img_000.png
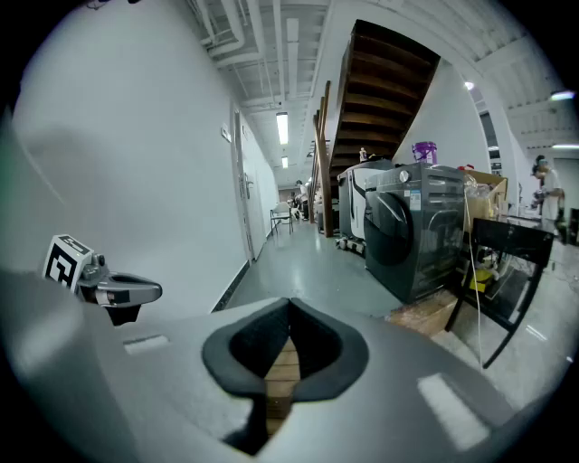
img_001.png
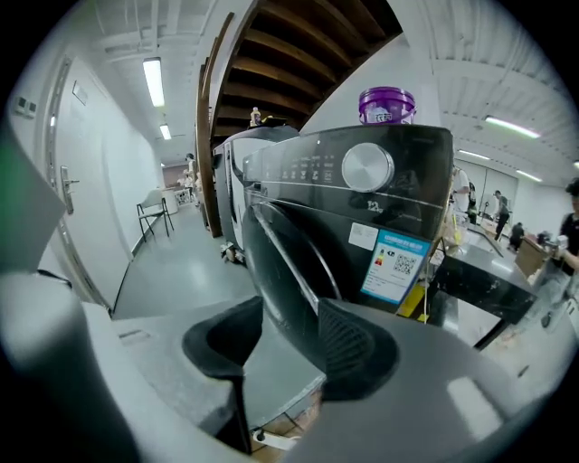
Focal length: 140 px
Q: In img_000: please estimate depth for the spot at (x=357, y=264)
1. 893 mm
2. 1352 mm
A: 2
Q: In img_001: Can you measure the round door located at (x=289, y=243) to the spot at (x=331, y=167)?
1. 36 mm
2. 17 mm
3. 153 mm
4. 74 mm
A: 3
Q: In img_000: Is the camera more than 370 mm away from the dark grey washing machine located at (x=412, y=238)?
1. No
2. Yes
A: 2
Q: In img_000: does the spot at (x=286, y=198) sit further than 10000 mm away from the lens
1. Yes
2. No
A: 2
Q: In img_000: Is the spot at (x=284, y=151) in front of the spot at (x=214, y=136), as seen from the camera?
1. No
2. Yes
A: 1
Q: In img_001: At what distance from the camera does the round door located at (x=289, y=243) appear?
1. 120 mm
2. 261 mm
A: 2
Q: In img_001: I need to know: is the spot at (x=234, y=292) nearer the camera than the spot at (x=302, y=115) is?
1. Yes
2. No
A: 1
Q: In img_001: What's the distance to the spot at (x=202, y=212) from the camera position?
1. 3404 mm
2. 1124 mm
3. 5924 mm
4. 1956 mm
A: 4
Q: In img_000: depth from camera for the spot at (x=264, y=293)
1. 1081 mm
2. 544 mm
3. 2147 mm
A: 1
